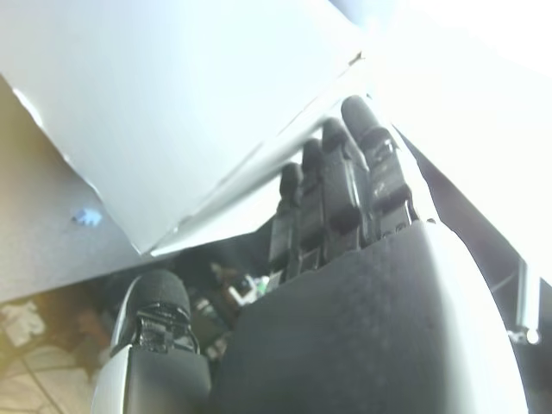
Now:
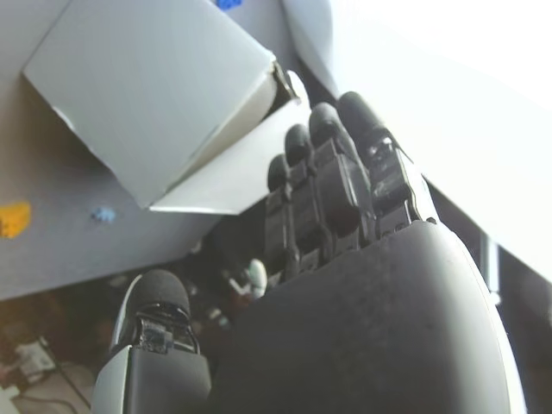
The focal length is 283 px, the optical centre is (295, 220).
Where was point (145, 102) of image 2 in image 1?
[152, 91]
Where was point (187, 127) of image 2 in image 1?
[219, 138]
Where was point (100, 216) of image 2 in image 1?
[82, 219]
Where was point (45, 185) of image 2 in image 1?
[10, 186]
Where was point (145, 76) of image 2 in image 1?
[154, 49]
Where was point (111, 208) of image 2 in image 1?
[98, 209]
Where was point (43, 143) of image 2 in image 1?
[5, 133]
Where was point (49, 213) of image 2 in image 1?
[17, 218]
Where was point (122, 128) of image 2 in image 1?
[114, 129]
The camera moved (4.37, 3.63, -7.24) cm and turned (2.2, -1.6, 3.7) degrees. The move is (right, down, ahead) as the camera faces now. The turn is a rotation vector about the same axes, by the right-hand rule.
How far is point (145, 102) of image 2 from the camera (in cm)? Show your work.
Same point in image 1: (152, 91)
Lens distortion: small
With the camera's turn undone = (152, 91) rotated by (-2.2, 1.6, -3.7) degrees = (157, 114)
Shift in x = 157 - 145 = 12 px
Pixels from centre = 157 - 295 = -138 px
Depth = (focal length × move right - pixels from centre × move ahead) / shift = (283 × 4.37 - (-138) × (-7.24)) / 12 = (1236.71 - 999.12) / 12 = 237.59 / 12 = 19.8 cm
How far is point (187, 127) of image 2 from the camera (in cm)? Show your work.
Same point in image 1: (219, 138)
Lens distortion: small
With the camera's turn undone = (219, 138) rotated by (-2.2, 1.6, -3.7) degrees = (223, 155)
Shift in x = 223 - 187 = 36 px
Pixels from centre = 223 - 295 = -72 px
Depth = (focal length × move right - pixels from centre × move ahead) / shift = (283 × 4.37 - (-72) × (-7.24)) / 36 = (1236.71 - 521.28) / 36 = 715.43 / 36 = 19.9 cm
